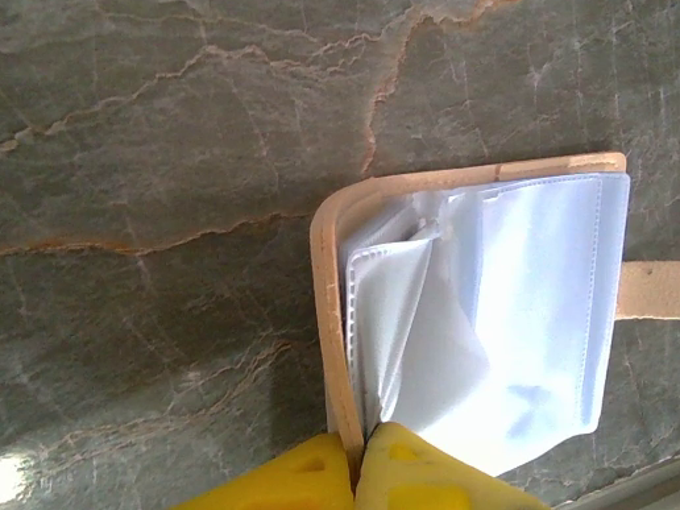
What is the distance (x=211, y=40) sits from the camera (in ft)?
0.356

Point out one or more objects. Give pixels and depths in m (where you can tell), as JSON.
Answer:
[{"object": "card holder", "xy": [482, 305], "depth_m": 0.152}, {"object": "clear plastic sleeves", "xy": [396, 331]}]

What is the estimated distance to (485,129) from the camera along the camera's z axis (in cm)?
14.8

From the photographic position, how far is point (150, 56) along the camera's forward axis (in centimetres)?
10.4

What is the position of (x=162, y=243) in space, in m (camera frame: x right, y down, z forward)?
(-0.037, -0.002, 0.111)

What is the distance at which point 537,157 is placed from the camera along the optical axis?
16.0cm

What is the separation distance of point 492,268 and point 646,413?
13.2cm

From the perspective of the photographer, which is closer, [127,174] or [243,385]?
[127,174]

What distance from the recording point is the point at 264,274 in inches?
4.86

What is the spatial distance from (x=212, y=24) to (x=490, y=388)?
126mm

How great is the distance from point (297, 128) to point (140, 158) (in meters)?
0.035

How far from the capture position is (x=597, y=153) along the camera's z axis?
17.0 cm

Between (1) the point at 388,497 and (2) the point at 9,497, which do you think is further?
(2) the point at 9,497

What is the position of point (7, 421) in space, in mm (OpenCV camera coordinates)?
(-65, 33, 103)

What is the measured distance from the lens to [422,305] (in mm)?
136

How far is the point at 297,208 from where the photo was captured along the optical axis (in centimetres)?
12.4

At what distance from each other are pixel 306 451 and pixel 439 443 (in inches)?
3.15

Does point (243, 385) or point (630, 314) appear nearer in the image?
point (243, 385)
